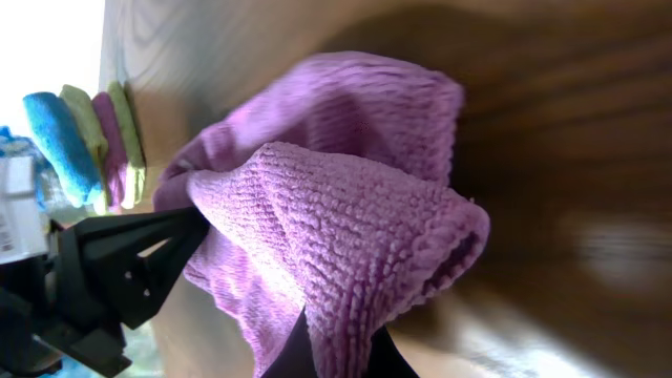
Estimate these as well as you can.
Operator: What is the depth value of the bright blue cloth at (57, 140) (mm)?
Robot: It's roughly 386 mm from the lens.
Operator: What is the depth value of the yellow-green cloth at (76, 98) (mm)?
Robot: It's roughly 432 mm from the lens.
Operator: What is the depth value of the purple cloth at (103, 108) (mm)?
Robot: It's roughly 448 mm from the lens.
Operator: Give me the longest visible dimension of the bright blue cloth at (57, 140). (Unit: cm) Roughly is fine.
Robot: Around 14 cm long.
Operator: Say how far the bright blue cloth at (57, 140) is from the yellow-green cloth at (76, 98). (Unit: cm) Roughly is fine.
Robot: Roughly 8 cm.
